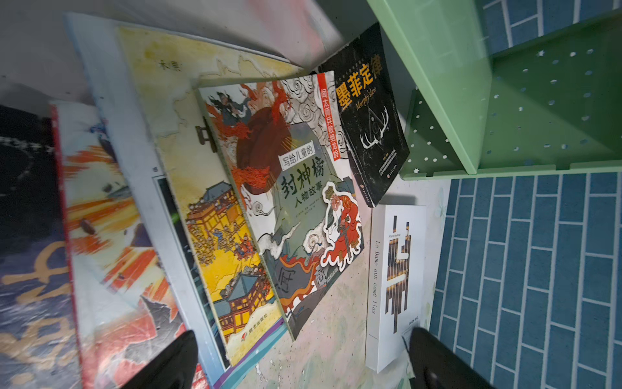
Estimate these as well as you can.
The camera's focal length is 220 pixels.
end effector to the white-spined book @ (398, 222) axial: 28.1cm.
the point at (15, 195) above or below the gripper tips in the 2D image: Above.
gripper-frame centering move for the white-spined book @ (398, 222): 17.8cm right, 10.4cm down.
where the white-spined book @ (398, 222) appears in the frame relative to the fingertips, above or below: Above.
